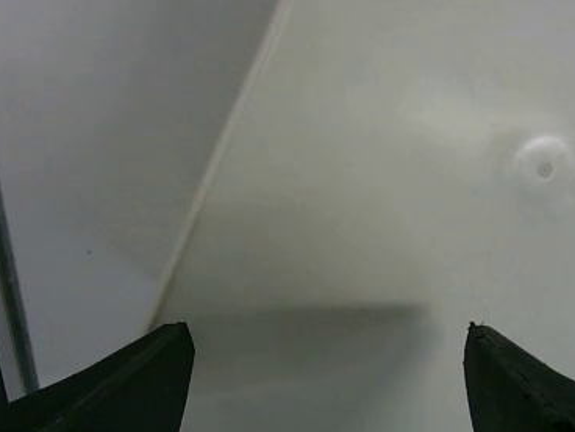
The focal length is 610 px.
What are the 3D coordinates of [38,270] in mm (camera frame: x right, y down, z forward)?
(-120, 27, 308)

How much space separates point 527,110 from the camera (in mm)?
152

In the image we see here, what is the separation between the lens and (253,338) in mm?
155

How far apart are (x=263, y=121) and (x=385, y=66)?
1.27 inches

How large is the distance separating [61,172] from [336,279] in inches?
7.55

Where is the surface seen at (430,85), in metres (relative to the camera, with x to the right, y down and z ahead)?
(0.035, -0.032, 0.150)

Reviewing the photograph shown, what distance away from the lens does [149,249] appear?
1.014 ft

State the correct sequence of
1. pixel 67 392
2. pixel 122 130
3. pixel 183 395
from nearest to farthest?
pixel 67 392 → pixel 183 395 → pixel 122 130

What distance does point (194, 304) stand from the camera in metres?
0.15

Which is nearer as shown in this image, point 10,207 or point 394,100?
point 394,100

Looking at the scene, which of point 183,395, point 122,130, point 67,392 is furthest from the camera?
point 122,130

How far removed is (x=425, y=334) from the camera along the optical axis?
15.9cm

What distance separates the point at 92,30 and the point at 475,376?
0.781 feet

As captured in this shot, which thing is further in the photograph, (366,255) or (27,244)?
(27,244)

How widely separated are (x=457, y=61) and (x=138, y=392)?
105 mm

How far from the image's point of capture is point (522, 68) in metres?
0.15

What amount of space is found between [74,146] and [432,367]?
209 millimetres

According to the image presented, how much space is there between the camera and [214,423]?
157 mm

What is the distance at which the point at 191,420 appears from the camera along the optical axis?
0.16 metres

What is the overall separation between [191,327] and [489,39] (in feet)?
0.34

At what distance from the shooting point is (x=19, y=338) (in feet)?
1.07

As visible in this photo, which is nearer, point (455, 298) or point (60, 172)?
point (455, 298)

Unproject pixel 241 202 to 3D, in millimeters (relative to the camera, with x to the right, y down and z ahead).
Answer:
(-11, -3, 151)
